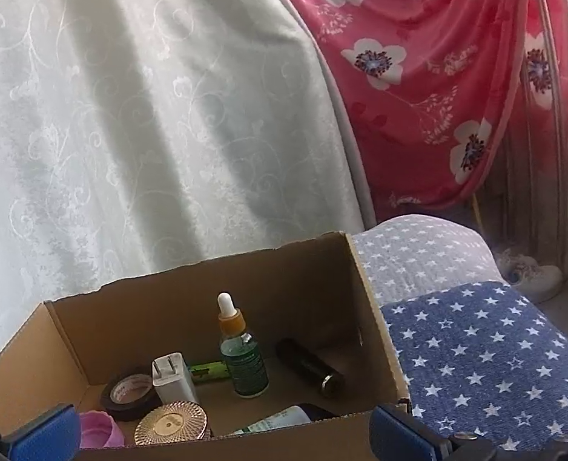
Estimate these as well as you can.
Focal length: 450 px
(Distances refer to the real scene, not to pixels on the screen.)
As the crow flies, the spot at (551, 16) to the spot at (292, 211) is 933 millimeters.
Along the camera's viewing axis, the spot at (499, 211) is 1421 millimeters out.
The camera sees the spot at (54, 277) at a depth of 686 millimeters.
